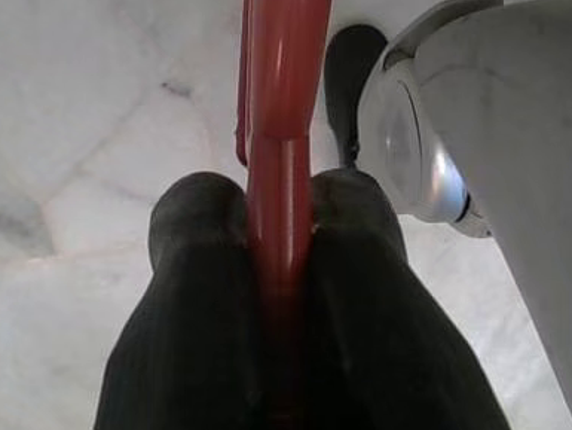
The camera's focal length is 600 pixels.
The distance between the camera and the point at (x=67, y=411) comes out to 69.2cm.
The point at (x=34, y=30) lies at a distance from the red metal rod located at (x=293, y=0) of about 58.6cm.
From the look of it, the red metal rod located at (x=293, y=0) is 6.4cm from the camera.
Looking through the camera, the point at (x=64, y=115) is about 59.6cm away.
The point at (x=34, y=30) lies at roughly 56.9cm from the camera.
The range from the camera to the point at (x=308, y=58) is 6.6cm.
